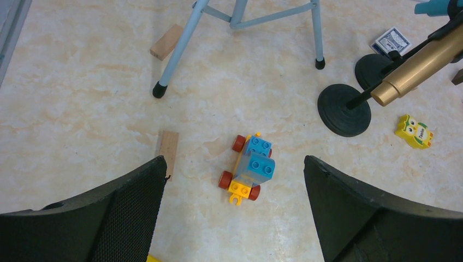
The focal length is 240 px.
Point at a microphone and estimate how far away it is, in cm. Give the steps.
Position in the image: (421, 68)
Edges: (413, 55), (429, 77)
Size in pixels = √((429 − 413)² + (77 − 55)²) = 27 px
Real size ≈ 3.1 cm
Distance from the camera = focal length × real size ÷ size in pixels = 240 × 3.1 ÷ 27 = 27.6 cm
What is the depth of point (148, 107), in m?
0.388
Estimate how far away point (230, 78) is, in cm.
44.2
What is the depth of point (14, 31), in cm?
38.2
